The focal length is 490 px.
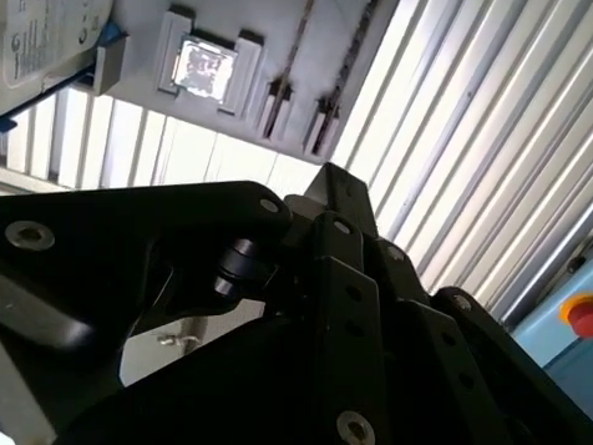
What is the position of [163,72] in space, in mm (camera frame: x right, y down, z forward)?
(-90, -102, 335)

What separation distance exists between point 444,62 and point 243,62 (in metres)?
0.14

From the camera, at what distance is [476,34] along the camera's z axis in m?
0.32

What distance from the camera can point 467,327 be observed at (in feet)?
0.35

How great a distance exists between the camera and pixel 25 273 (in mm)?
70

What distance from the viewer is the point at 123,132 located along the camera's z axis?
375 millimetres

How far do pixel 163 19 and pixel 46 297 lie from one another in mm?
288

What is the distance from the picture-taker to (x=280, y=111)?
0.33 meters

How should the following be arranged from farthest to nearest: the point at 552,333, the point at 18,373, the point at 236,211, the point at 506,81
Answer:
the point at 552,333
the point at 506,81
the point at 236,211
the point at 18,373

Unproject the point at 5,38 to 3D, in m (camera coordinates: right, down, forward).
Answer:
(-0.127, -0.081, 0.216)

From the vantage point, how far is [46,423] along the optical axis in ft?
0.21

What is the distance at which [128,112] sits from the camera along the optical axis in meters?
0.37

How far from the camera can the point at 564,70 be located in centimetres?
33.4

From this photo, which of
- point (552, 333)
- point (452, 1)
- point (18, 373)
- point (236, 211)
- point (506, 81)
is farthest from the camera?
point (552, 333)

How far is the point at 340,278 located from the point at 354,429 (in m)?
0.03

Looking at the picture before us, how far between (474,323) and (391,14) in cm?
26.3

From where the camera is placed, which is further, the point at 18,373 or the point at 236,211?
the point at 236,211

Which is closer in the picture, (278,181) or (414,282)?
(414,282)

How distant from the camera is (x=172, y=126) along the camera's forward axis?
37.0cm

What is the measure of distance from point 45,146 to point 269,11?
0.20 metres

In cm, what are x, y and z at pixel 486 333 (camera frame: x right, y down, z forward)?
(4.1, 2.4, 10.6)

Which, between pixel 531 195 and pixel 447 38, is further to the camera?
pixel 531 195

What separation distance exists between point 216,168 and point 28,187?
0.520 feet
